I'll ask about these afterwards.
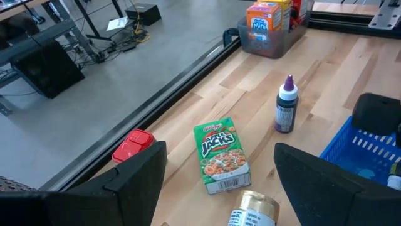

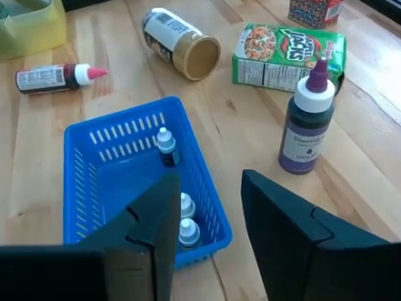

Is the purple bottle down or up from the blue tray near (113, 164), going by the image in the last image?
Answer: up
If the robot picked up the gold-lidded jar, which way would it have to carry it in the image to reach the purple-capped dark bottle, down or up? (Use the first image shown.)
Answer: up
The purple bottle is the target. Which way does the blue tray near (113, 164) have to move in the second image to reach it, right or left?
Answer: right
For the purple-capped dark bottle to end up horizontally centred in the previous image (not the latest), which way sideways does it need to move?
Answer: left
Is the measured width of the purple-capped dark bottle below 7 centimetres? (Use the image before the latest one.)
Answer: yes
